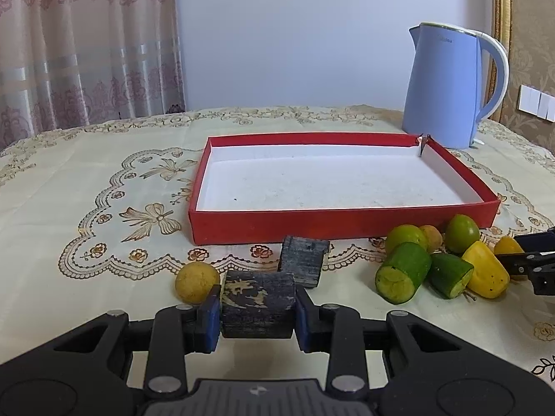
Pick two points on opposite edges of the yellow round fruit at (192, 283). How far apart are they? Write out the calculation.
Real span ≈ 3.1 cm
Opposite edges: (180, 298), (210, 264)
Apparent span = √((210 - 180)² + (298 - 264)²) = 45 px
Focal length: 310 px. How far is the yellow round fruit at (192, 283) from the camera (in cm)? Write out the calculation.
Distance = focal length × real span / apparent span = 310 × 3.1 / 45 = 21.4 cm
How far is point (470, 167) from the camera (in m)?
0.422
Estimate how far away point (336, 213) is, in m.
0.253
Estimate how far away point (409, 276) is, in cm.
19.5
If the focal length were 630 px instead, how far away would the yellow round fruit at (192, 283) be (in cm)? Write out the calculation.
Distance = focal length × real span / apparent span = 630 × 3.1 / 45 = 43.4 cm
